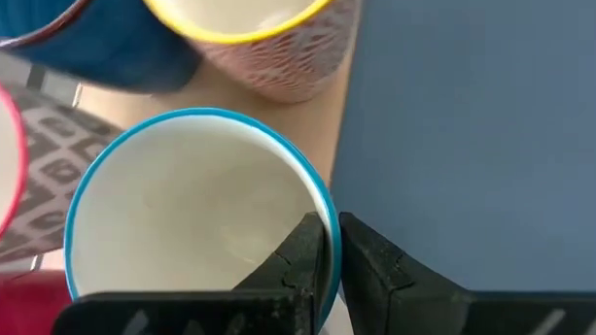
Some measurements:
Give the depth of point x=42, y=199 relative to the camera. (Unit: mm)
119 mm.
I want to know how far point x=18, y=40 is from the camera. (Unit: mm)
119 mm.
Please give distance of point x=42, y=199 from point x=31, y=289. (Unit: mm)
75 mm.
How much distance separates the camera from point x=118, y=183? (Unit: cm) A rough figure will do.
11 cm.
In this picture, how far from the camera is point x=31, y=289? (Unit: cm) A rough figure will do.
16 cm.
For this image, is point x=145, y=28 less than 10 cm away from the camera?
No.
